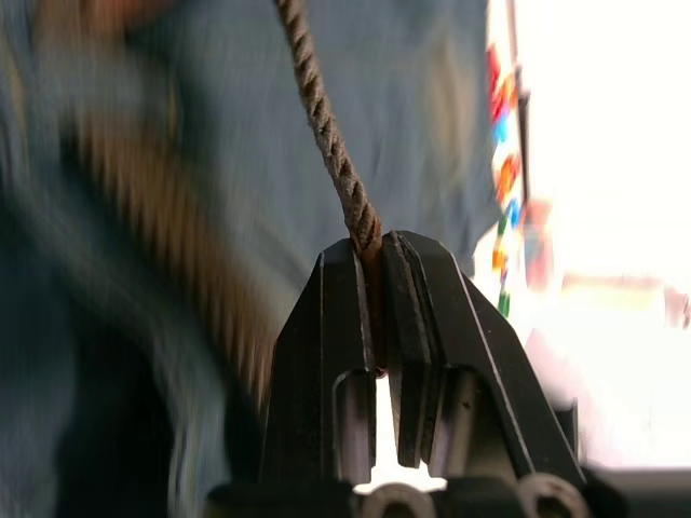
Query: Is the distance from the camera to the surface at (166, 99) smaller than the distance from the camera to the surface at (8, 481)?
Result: no
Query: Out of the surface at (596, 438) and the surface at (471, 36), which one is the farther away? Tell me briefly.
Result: The surface at (596, 438), I'd say.
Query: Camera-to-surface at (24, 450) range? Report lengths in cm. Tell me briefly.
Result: 9.9 centimeters, roughly.
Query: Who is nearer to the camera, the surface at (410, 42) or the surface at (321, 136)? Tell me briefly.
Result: The surface at (321, 136) is in front.
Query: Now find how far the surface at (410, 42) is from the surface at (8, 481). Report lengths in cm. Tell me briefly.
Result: Somewhere around 28.5 centimeters.
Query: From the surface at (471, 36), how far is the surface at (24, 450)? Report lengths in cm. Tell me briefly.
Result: About 43.2 centimeters.
